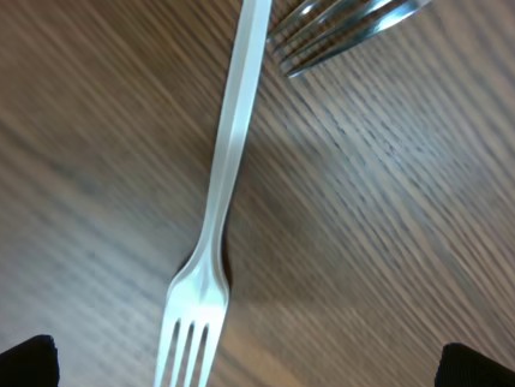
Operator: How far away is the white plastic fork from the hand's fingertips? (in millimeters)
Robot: 76 millimeters
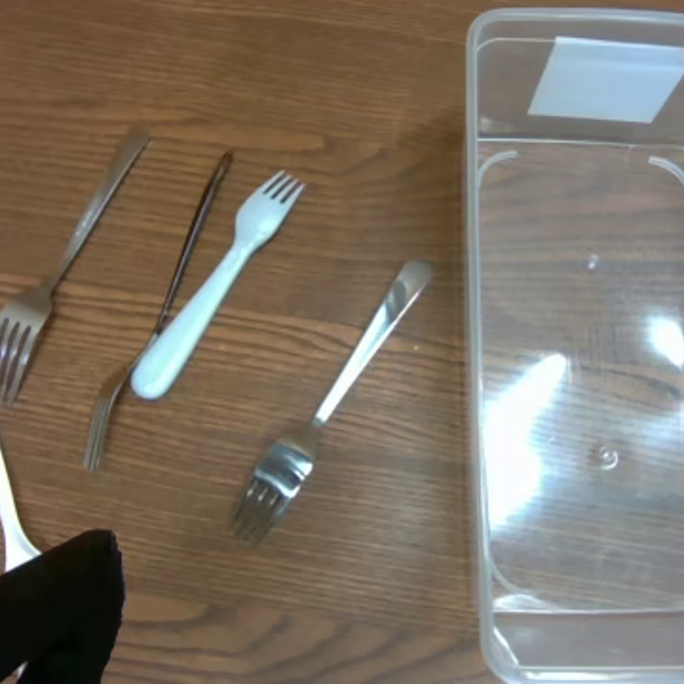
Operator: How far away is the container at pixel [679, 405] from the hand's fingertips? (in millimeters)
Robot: 314 millimeters
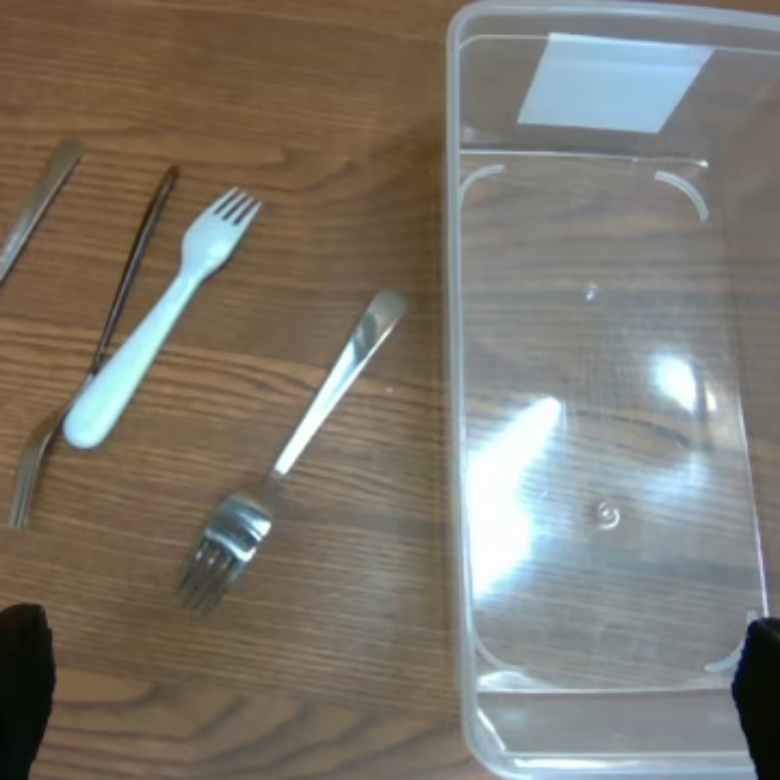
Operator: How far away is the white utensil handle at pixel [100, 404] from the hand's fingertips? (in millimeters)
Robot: 290 millimeters
